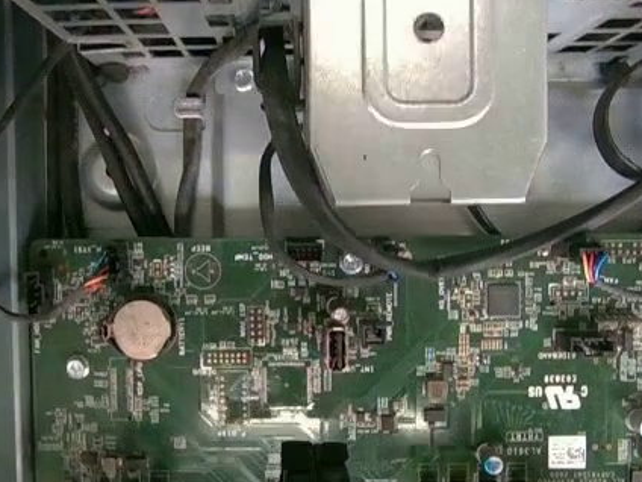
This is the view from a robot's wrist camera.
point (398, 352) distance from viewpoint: 20.7 centimetres
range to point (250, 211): 21.6 centimetres
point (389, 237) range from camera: 20.9 centimetres
